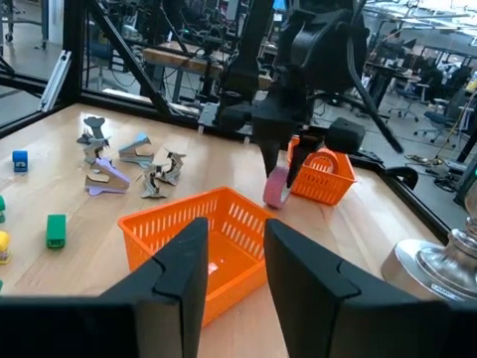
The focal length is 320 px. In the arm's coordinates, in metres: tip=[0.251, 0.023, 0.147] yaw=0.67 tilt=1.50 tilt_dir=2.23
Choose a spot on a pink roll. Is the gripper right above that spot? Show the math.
Pink roll: at (277, 187)
Where the gripper would land: below the image
Gap right in the image ≈ 0.111 m
Gap up in the image ≈ 0.316 m
Image right, in the arm's axes = (cos(yaw), sin(yaw)) = (cos(0.67), sin(0.67)) = (0.784, 0.621)
Image up, in the arm's axes = (-sin(yaw), cos(yaw)) = (-0.621, 0.784)
Move = gap right × image right + gap up × image up = 0.111 × (0.784, 0.621) + 0.316 × (-0.621, 0.784) = (-0.109, 0.317) m
Target = tip + move = (0.251, 0.023) + (-0.109, 0.317) = (0.142, 0.340) m
Length of the move = √((-0.109)² + 0.317²) = 0.335 m
Lined up (within 0.02 m)? 0.335 ≥ 0.02, so no
